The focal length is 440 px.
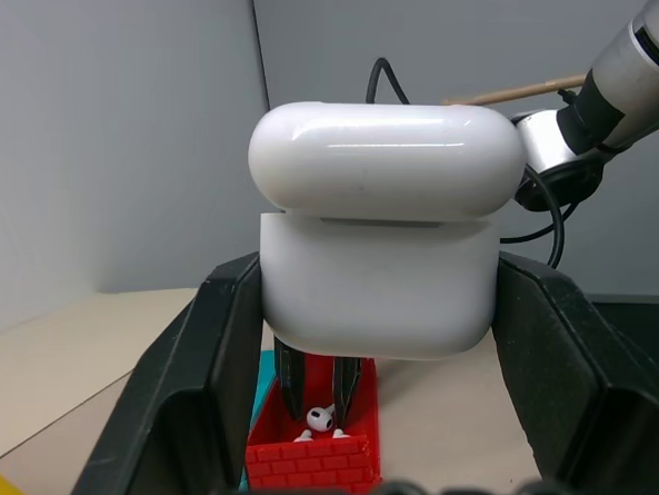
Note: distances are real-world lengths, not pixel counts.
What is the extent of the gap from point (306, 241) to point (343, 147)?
0.074 ft

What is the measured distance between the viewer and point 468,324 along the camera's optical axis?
0.281 feet

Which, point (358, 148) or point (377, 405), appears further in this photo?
point (377, 405)

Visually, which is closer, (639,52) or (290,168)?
(290,168)

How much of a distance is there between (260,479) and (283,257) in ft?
0.655

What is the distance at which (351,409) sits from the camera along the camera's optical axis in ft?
1.027

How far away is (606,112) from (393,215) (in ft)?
1.031

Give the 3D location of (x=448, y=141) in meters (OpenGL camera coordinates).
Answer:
(0.020, 0.018, -0.073)

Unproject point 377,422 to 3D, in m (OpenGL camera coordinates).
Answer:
(0.031, -0.112, -0.280)

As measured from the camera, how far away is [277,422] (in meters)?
0.300

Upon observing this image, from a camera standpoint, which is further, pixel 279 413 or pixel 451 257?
pixel 279 413

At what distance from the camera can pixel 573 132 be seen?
1.109 ft

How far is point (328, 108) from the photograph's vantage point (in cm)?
7.6

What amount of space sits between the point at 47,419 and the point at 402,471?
1.094 ft

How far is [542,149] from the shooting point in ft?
1.142

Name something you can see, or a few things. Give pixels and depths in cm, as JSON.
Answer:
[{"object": "case", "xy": [378, 244], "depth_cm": 8.7}]

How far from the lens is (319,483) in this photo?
23.8 cm

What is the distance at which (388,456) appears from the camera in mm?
256
